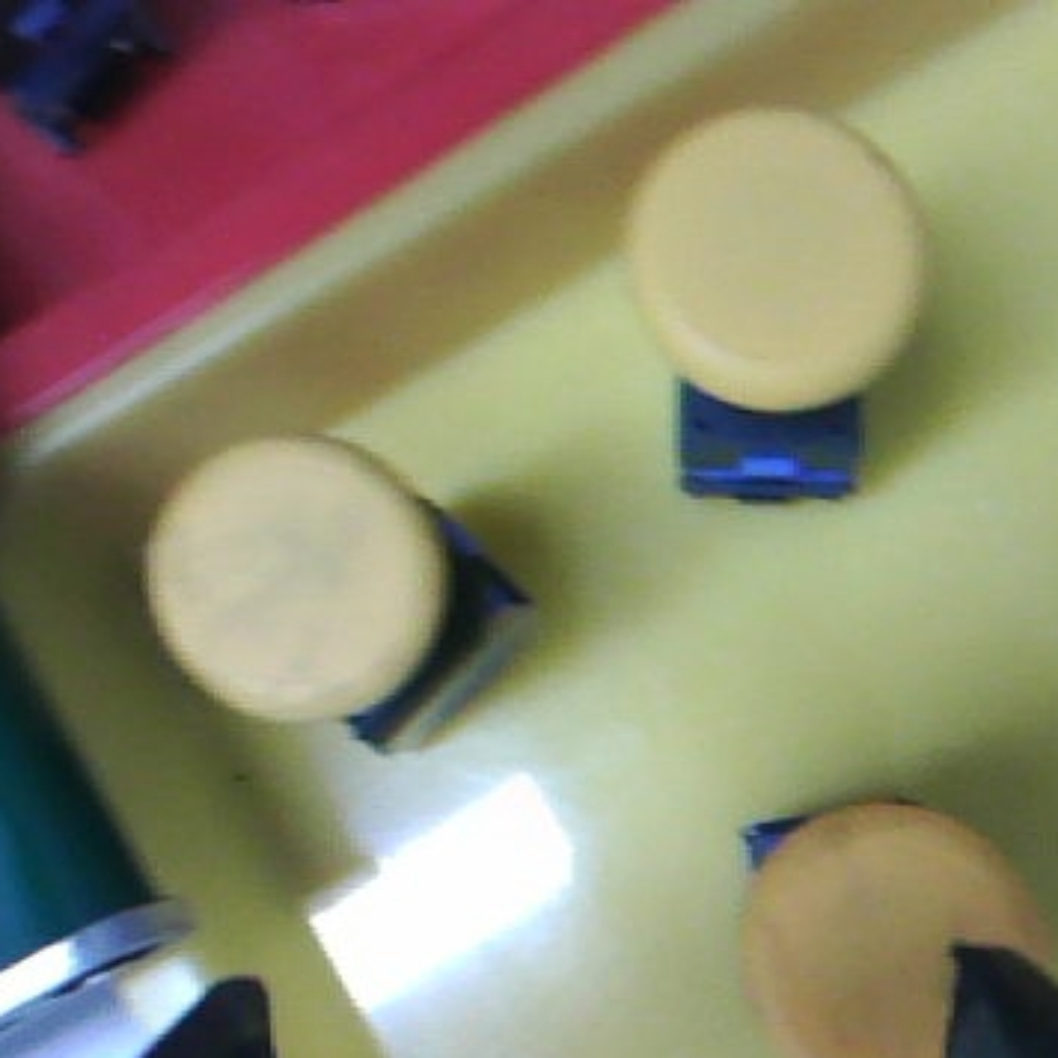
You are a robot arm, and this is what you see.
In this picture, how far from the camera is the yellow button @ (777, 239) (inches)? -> roughly 7.3 in
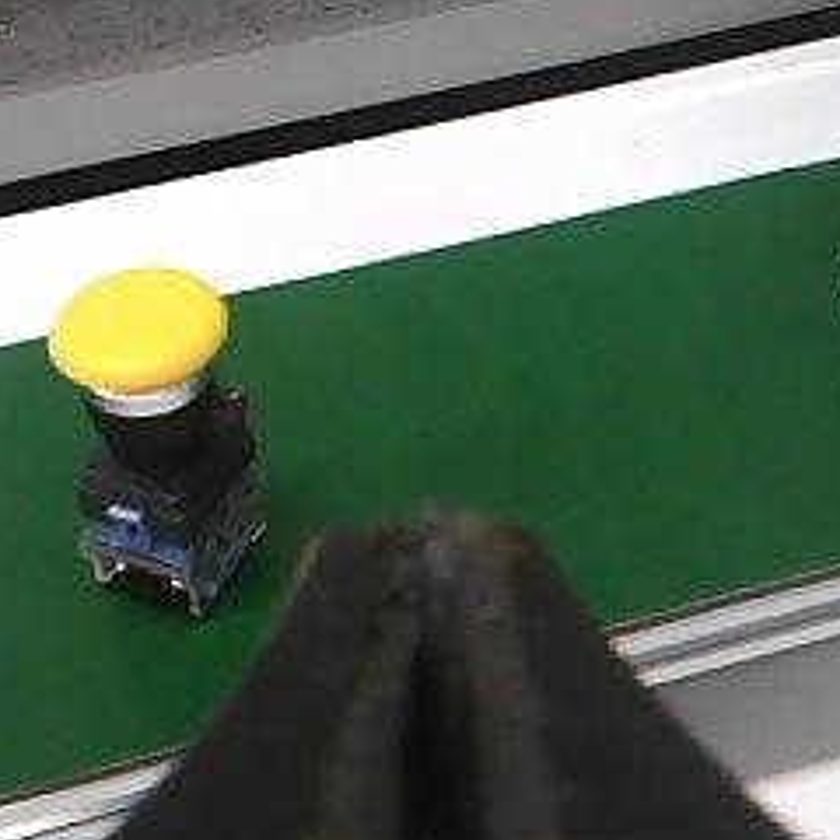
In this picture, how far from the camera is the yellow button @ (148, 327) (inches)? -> roughly 14.1 in
